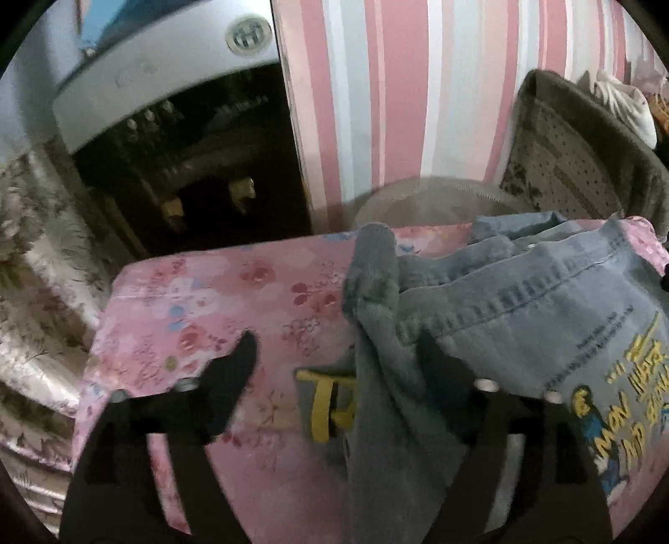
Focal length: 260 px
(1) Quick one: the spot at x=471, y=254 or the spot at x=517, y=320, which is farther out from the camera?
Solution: My answer is the spot at x=471, y=254.
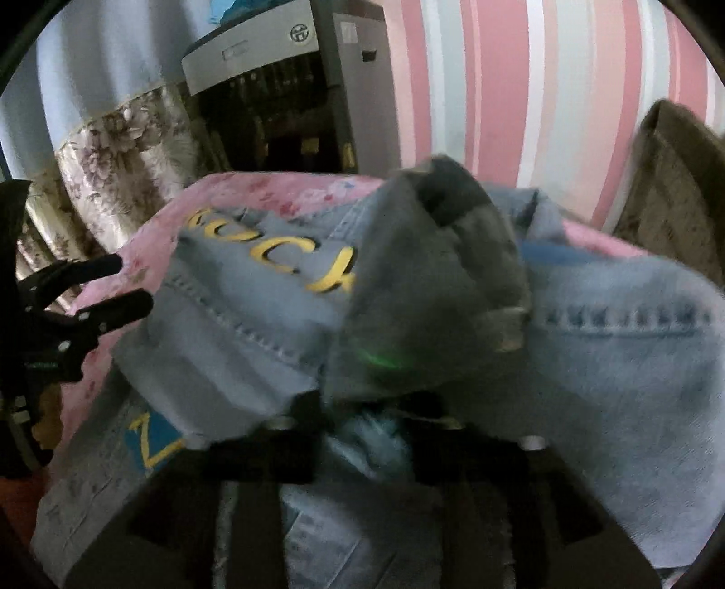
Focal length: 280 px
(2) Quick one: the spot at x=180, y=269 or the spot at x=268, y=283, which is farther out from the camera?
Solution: My answer is the spot at x=180, y=269.
